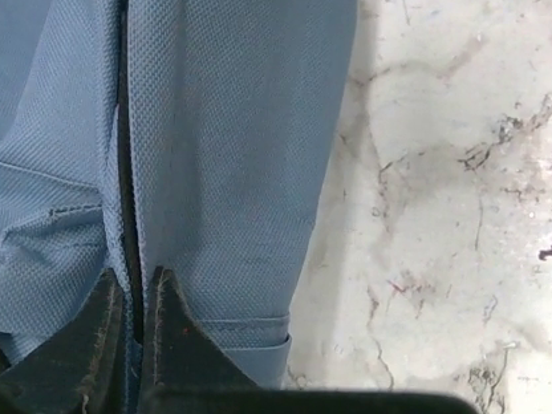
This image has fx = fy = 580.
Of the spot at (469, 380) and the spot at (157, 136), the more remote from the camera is the spot at (469, 380).
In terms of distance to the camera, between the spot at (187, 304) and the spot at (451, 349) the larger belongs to the spot at (451, 349).
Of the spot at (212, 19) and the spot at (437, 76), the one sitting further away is the spot at (437, 76).
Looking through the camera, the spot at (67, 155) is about 15.3 cm away.
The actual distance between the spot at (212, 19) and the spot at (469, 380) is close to 17.6 cm.
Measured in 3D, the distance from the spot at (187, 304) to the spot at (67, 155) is 5.3 cm.
